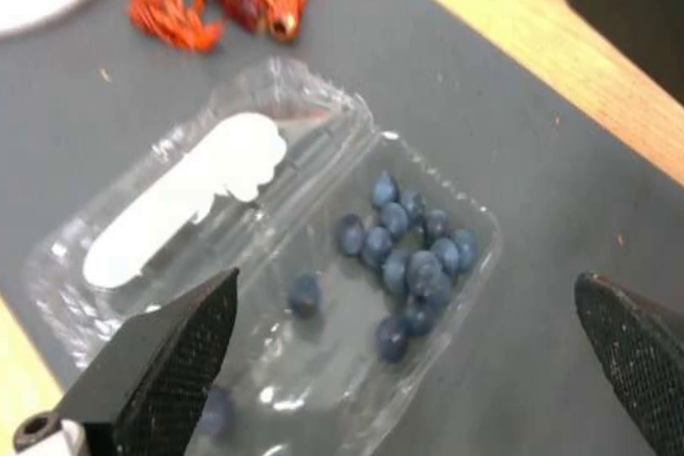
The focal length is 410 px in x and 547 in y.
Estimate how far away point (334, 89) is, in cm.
32.8
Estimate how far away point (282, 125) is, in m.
0.299
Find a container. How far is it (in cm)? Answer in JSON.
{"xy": [370, 298], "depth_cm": 25.5}
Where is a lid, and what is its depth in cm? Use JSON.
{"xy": [185, 204], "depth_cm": 23.1}
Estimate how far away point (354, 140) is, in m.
0.309
